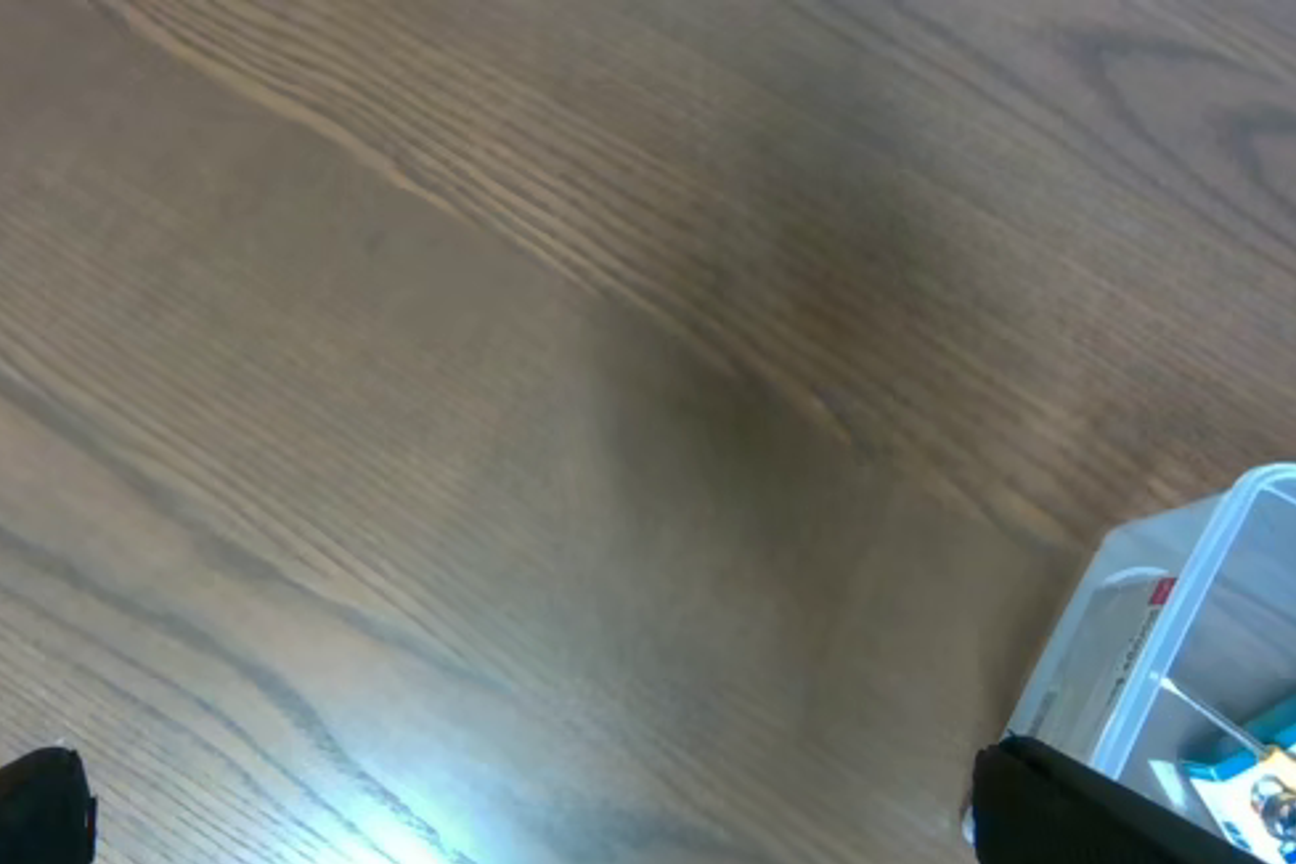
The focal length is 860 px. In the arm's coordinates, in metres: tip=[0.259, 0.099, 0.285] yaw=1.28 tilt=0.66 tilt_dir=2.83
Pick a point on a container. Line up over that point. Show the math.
Container: at (1270, 557)
Going straight down, the gripper lands at: (545, 690)
Gap right in the image ≈ 0.335 m
Gap up in the image ≈ 0.063 m
Image right, in the arm's axes = (cos(yaw), sin(yaw)) = (cos(1.28), sin(1.28)) = (0.287, 0.958)
Image up, in the arm's axes = (-sin(yaw), cos(yaw)) = (-0.958, 0.287)
Move = gap right · image right + gap up · image up = 0.335 · (0.287, 0.958) + 0.063 · (-0.958, 0.287) = (0.036, 0.339) m
Target = tip + move = (0.259, 0.099) + (0.036, 0.339) = (0.295, 0.438) m
Length of the move = √(0.036² + 0.339²) = 0.341 m
Lined up to begin with (within 0.02 m)? 0.341 ≥ 0.02, so no
